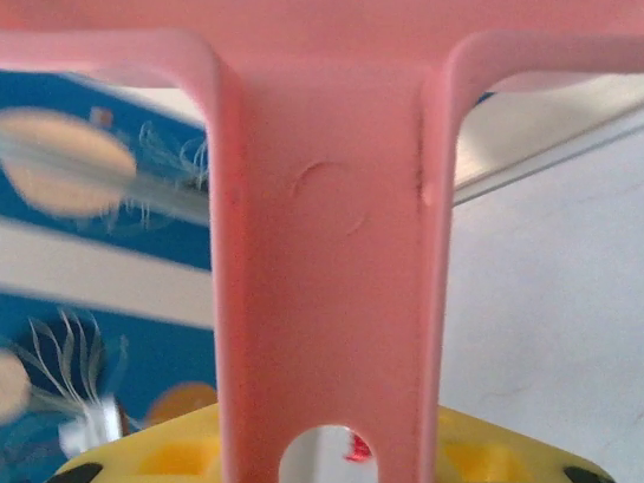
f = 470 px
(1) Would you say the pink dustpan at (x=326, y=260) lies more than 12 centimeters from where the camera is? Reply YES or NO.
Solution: NO
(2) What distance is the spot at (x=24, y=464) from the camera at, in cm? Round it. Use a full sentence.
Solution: The range from the camera to the spot at (x=24, y=464) is 69 centimeters.
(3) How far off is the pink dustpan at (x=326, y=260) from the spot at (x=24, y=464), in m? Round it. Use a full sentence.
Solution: Taking depth into account, the spot at (x=24, y=464) and the pink dustpan at (x=326, y=260) are 0.85 meters apart.
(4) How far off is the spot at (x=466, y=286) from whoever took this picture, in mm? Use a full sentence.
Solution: Looking through the camera, the spot at (x=466, y=286) is about 680 millimeters away.
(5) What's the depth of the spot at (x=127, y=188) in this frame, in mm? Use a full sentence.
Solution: The camera is separated from the spot at (x=127, y=188) by 868 millimeters.
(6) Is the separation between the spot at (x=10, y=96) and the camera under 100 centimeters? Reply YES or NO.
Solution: YES
